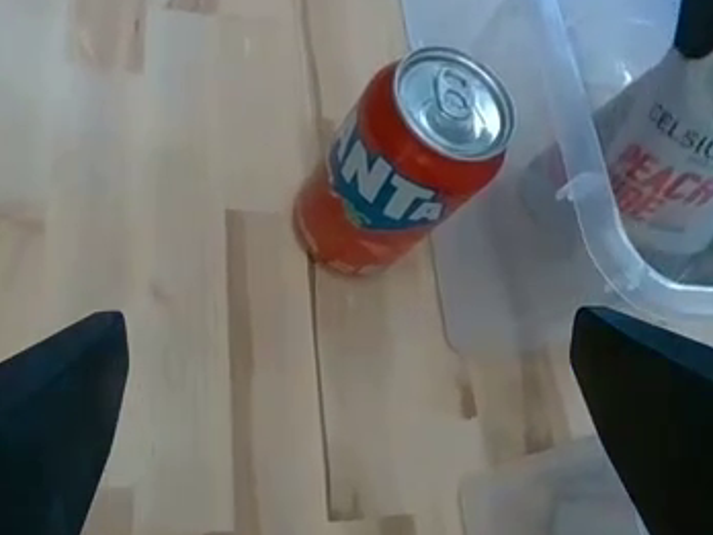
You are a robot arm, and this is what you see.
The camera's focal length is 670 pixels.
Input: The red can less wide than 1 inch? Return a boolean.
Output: false
